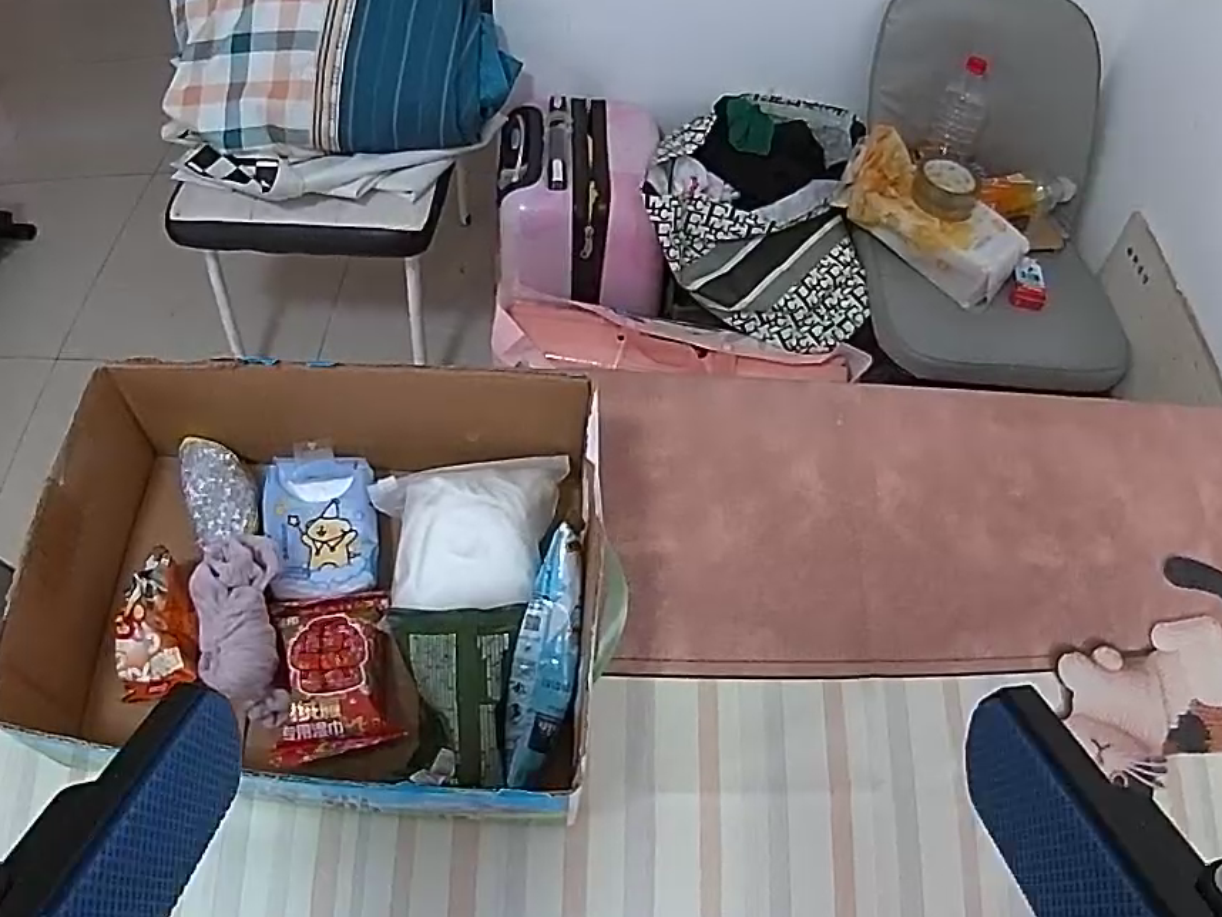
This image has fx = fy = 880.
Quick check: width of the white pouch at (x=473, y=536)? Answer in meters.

Around 0.093 meters across.

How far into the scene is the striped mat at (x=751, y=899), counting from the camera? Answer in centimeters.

Close to 45.8 centimeters.

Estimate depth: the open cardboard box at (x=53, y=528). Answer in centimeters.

Around 46.7 centimeters.

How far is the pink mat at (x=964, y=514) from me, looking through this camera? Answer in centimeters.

About 61.5 centimeters.

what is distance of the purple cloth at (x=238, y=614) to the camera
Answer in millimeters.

Around 474 millimeters.

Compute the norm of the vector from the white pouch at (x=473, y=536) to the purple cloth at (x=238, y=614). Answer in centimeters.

~14.7 centimeters

